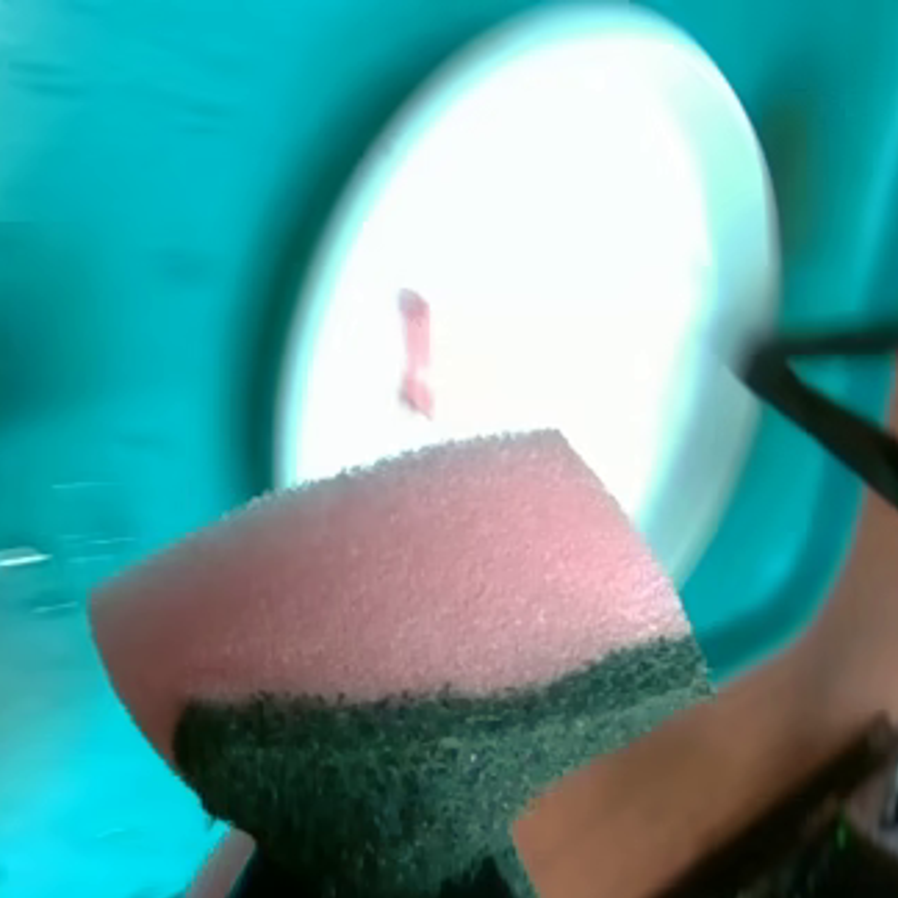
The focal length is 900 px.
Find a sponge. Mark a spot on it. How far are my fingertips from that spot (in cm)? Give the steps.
Where the fingertips would meet: at (356, 819), depth ≈ 9.5 cm
Sponge: at (403, 641), depth ≈ 7.2 cm
Ahead = object depth − fingertip depth = 7.2 − 9.5 = -2.3 cm
Right of the fingertips ≈ 0.4 cm
Down from the fingertips ≈ -2.3 cm
Straight-line distance = √(ahead² + right² + down²) = √((-2.3)² + 0.4² + (-2.3)²) = 3.3 cm
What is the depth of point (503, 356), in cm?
24.4
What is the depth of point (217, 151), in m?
0.175
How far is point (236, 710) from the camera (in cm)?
6.9
